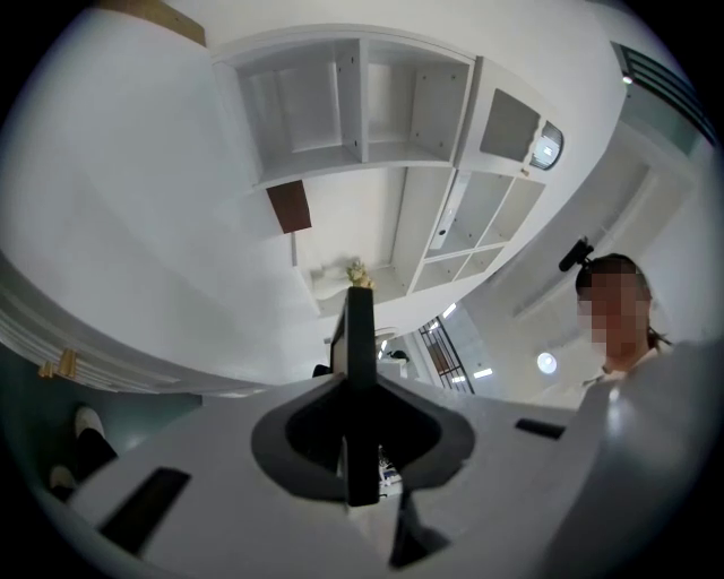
Q: How far away does pixel (445,226) sit from the point where this was shot? Round it.
A: Somewhere near 56 cm.
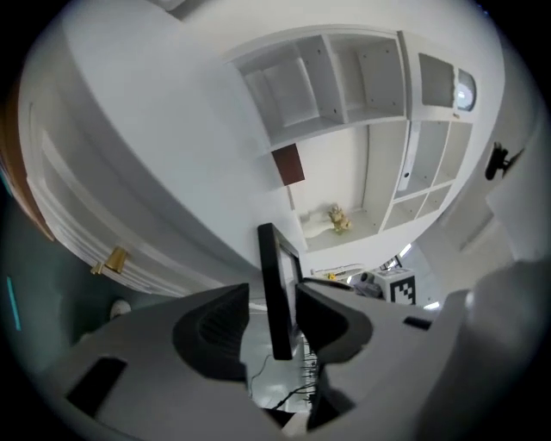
Q: How far away does pixel (378,138) sit from the point where this was shot? Round it.
A: Somewhere near 45 cm.
